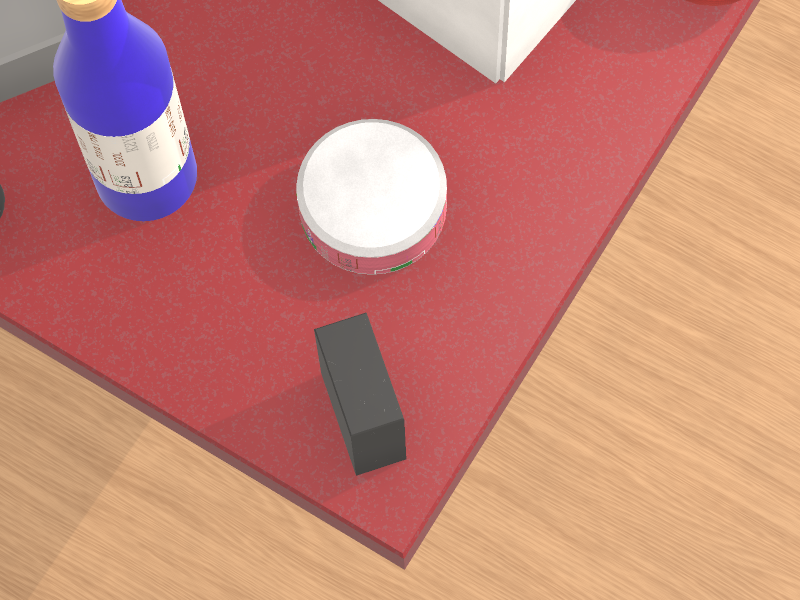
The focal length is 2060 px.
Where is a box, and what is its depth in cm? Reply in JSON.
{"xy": [361, 393], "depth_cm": 107.2}
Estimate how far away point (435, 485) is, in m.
1.132
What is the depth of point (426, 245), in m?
1.166
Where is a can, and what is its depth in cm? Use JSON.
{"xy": [372, 196], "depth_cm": 115.5}
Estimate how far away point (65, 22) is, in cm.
101.0
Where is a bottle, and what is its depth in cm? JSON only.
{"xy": [124, 109], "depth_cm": 105.8}
